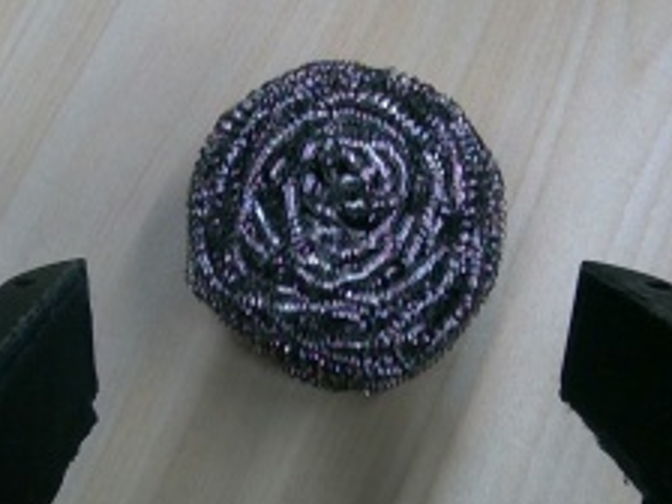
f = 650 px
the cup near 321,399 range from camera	Not visible.
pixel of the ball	346,223
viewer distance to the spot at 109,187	14.5 cm.
